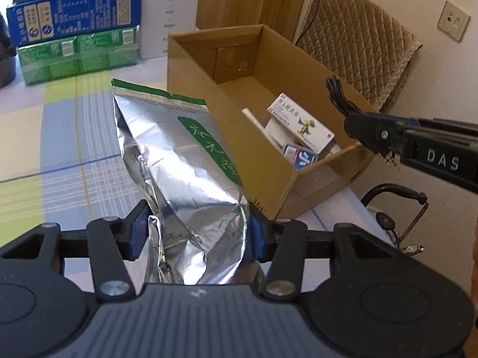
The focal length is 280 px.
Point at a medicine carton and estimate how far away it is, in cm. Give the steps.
Position in the image: (302, 123)
Edges: (293, 134), (311, 114)
Size in pixels = √((311 - 293)² + (134 - 114)²) = 27 px
Physical size ≈ 4.2 cm
Distance = focal length · physical size / size in pixels = 280 · 4.2 / 27 = 43.6 cm
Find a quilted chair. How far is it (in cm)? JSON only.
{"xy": [360, 44], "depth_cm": 72.8}
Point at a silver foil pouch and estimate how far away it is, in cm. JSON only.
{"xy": [177, 157], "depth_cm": 13.9}
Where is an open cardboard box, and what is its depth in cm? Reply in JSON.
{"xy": [223, 63], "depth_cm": 56.3}
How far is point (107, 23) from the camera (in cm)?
52.6
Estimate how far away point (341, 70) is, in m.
0.815
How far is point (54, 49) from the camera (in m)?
0.506
